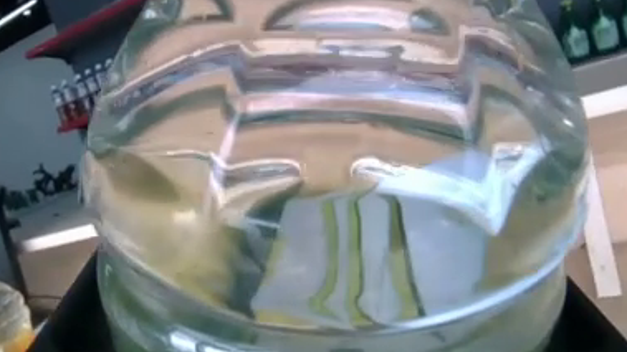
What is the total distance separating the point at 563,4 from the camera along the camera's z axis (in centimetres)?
189.3

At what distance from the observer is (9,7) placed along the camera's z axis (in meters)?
4.305

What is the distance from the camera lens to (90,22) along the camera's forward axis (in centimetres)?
203.5

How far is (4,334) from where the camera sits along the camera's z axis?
0.497 m

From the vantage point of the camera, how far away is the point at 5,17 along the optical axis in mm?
4275
